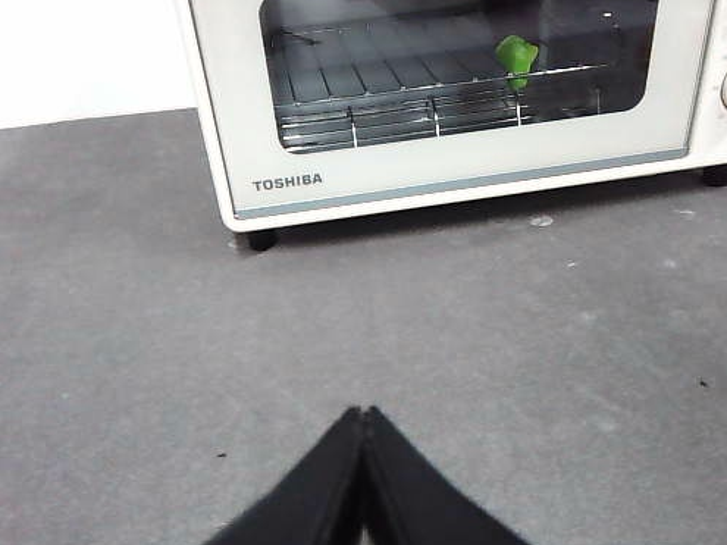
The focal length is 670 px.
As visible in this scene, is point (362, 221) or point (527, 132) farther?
point (362, 221)

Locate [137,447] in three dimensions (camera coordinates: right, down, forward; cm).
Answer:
(-10.2, 7.9, 30.0)

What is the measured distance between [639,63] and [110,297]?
0.349 metres

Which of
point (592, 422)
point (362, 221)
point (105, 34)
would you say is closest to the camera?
point (592, 422)

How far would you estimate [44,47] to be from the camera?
0.693 m

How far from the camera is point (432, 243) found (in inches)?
17.17

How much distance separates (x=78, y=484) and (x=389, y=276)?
0.204 m

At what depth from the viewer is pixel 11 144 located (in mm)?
681

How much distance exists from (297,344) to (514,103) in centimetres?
19.9

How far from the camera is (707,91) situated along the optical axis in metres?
0.409

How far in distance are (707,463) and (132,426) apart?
250 mm

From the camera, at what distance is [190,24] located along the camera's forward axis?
0.347 metres

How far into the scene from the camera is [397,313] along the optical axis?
14.62 inches

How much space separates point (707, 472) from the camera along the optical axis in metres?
0.262

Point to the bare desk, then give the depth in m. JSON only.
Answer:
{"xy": [102, 354], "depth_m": 0.362}

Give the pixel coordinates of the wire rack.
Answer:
[439,87]

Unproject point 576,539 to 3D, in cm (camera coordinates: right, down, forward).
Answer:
(7.7, 9.7, 24.1)

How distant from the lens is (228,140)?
0.383 metres
